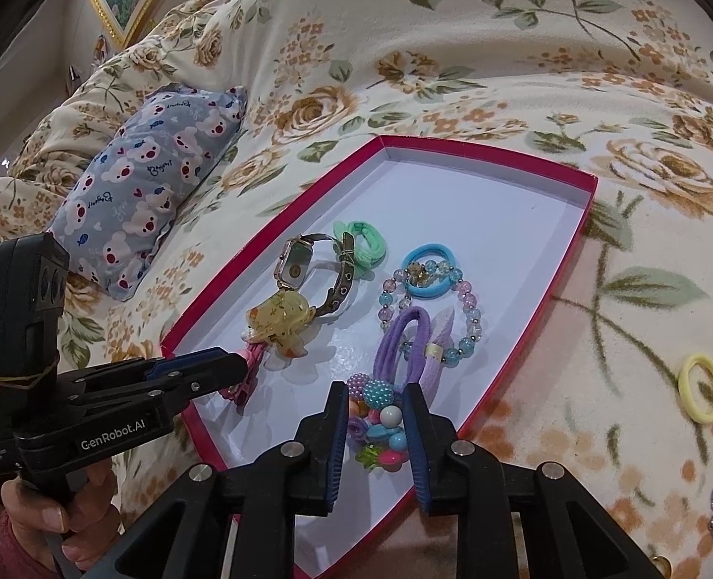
**Which is further off, the spot at pixel (209, 84) or the spot at pixel (515, 316)?**
the spot at pixel (209, 84)

**Please compute the straight-line distance between the spot at pixel (128, 208) and the spot at pixel (515, 316). I need it in centimetres.**
approx. 64.2 cm

**how far away is the spot at pixel (309, 354) from the camera in this shot
I need it in centimetres.**
approx. 18.5 cm

**quick check: the spot at pixel (125, 335) or the spot at pixel (128, 208) closer to cam?**
the spot at pixel (125, 335)

